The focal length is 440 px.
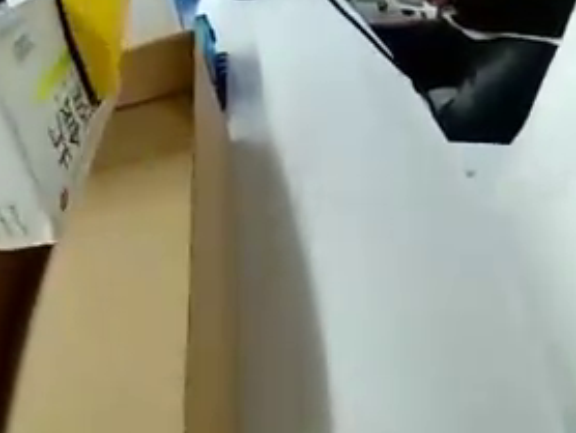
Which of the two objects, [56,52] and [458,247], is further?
[458,247]

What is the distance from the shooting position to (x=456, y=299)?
0.676 feet

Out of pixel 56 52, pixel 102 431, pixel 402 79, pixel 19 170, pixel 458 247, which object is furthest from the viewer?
pixel 402 79

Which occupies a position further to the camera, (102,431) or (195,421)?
(102,431)

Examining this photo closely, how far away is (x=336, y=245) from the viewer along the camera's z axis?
240mm

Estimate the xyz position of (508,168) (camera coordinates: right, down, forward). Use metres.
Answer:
(0.149, -0.036, 0.266)

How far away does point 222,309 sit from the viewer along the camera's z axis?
0.167 m

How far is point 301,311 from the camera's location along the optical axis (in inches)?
8.36

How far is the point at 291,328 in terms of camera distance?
20.6 cm

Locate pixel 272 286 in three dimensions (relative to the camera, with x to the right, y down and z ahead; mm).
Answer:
(-8, 36, 225)

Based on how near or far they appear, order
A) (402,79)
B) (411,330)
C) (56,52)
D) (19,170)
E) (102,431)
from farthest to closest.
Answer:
(402,79), (411,330), (102,431), (56,52), (19,170)

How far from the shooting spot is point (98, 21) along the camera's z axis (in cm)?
12.4

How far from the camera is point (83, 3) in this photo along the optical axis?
11.9 centimetres

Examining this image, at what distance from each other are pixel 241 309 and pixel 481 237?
0.140 m

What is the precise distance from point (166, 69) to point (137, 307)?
0.618 ft

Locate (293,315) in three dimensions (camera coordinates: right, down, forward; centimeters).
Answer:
(0.3, 4.8, 21.1)

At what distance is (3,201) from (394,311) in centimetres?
17.4

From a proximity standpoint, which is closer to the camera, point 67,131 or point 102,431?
point 67,131

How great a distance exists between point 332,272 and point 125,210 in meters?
0.145

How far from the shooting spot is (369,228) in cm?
24.5

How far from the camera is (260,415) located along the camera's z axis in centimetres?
17.6

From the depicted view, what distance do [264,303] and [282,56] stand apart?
28.5 cm

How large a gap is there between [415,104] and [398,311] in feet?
0.620
